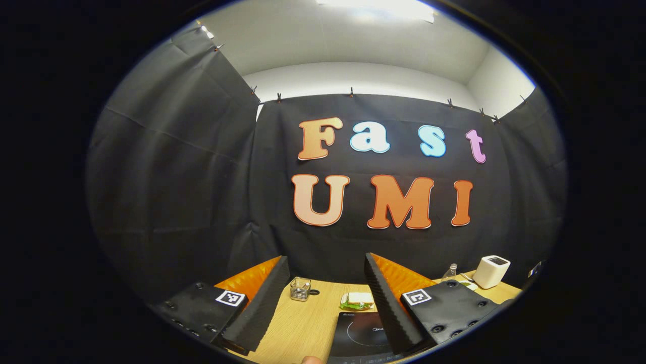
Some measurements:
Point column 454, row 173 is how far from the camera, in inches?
27.3
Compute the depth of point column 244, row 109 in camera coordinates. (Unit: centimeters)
83.9
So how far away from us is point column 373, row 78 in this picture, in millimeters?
1484
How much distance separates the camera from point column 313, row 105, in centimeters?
95.3
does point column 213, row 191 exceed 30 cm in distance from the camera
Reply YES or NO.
YES
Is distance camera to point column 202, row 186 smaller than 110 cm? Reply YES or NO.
YES
